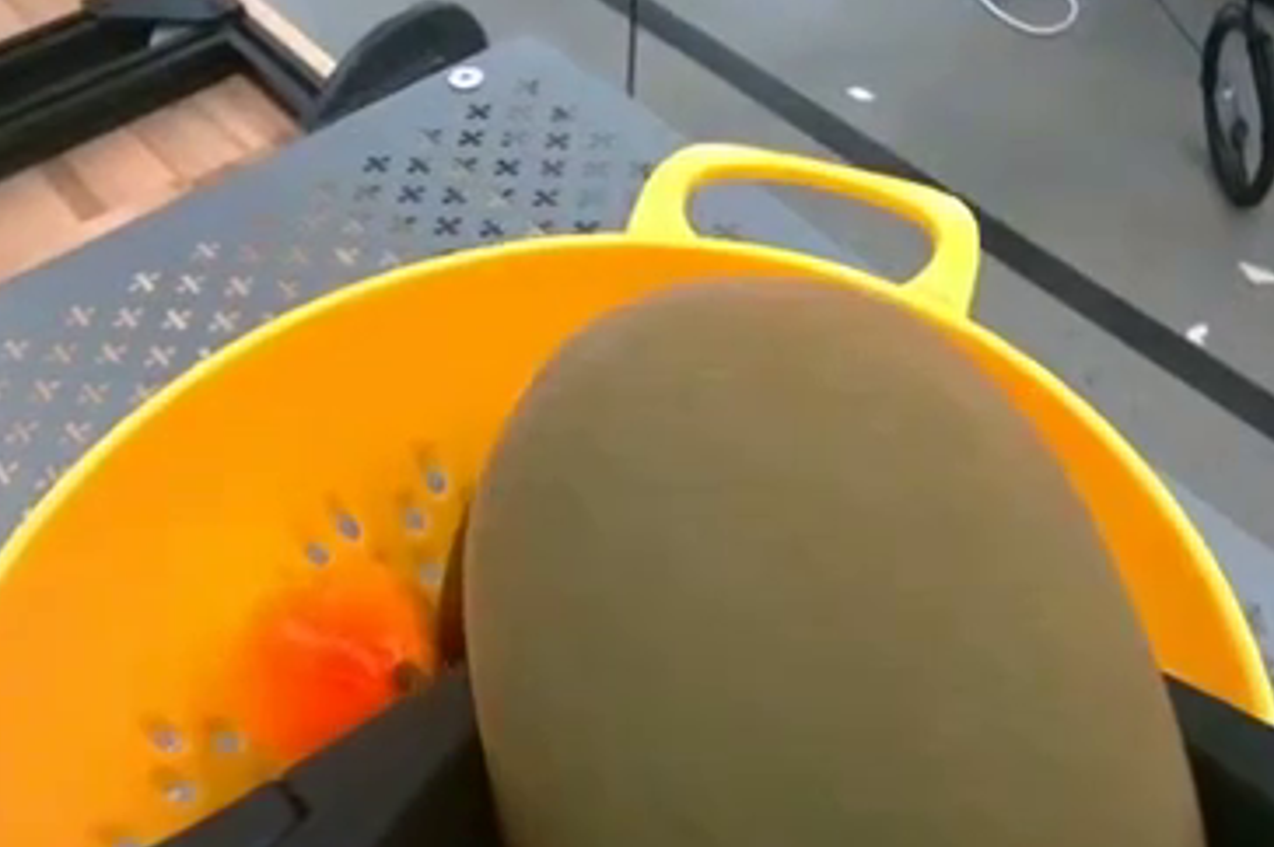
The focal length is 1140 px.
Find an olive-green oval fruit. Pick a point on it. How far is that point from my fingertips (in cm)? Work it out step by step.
Where the fingertips would meet: at (829, 688), depth: about 10.9 cm
Olive-green oval fruit: at (834, 733), depth: about 6.7 cm
Forward = object depth - fingertip depth = 6.7 - 10.9 = -4.2 cm
Right of the fingertips: about -0.4 cm
Down from the fingertips: about -0.4 cm
Distance = sqrt(forward^2 + right^2 + down^2) = sqrt((-4.2)^2 + (-0.4)^2 + (-0.4)^2) = 4.2 cm
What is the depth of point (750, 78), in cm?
205.8
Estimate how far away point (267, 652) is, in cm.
16.7
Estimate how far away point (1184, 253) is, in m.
1.774
